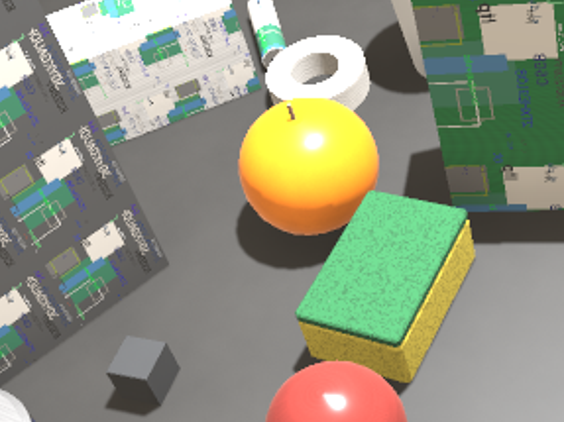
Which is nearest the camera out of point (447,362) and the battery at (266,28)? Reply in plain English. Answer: Depth-wise, of point (447,362) and the battery at (266,28), the nearer is point (447,362).
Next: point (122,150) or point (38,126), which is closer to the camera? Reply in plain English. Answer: Of point (122,150) and point (38,126), the one in front from the camera's view is point (38,126).
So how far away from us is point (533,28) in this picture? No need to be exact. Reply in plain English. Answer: The estimated depth of point (533,28) from the camera is 0.54 metres.
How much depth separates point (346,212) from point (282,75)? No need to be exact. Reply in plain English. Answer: Point (282,75) sits deeper in the scene than point (346,212), by 0.11 metres.
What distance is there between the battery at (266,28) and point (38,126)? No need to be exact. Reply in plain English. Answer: The straight-line distance between the battery at (266,28) and point (38,126) is 0.25 metres.
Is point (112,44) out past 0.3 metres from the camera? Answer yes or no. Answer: yes
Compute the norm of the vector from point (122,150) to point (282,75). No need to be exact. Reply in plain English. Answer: A string stretched from point (122,150) to point (282,75) would measure 0.12 metres.
